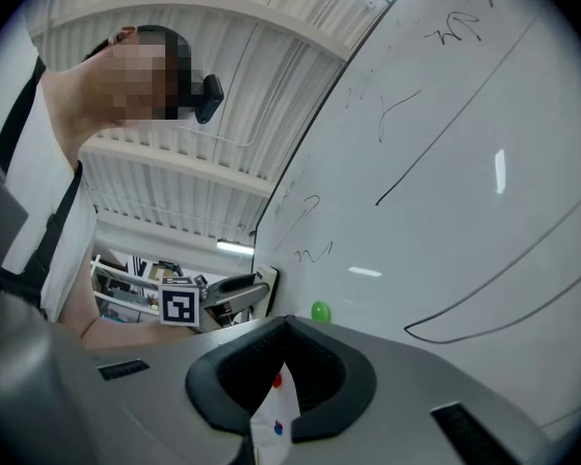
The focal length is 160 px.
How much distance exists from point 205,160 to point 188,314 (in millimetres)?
1816

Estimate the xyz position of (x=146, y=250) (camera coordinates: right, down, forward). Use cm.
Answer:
(-270.6, 32.1, 233.4)

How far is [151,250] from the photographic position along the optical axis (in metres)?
2.384

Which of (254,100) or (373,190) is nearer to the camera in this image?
(373,190)

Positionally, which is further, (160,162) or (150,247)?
(150,247)

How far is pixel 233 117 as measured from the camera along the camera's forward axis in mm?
1228

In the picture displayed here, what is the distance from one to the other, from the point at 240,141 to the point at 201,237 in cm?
193.2

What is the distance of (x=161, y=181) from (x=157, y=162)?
1.504 feet

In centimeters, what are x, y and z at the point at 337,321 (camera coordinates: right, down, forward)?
(4.7, 9.0, 14.3)

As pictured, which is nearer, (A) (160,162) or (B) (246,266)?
(A) (160,162)

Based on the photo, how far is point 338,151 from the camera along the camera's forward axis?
0.221 m

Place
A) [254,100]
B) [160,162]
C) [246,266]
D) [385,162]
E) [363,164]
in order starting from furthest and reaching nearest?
[246,266]
[160,162]
[254,100]
[363,164]
[385,162]

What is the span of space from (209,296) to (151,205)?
8.878 feet

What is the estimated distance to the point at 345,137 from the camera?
210 mm

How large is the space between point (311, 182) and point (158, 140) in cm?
197.9

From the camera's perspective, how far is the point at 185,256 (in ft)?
8.772

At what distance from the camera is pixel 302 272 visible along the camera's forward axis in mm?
233

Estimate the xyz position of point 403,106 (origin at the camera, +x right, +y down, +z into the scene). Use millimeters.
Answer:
(116, -130, 116)

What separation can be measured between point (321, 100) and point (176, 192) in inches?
81.12

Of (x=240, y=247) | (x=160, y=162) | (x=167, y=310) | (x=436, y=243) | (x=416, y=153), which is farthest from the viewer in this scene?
(x=240, y=247)

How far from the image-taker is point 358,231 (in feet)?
0.501

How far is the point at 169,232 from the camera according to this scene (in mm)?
2411

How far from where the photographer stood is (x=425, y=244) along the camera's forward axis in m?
0.088
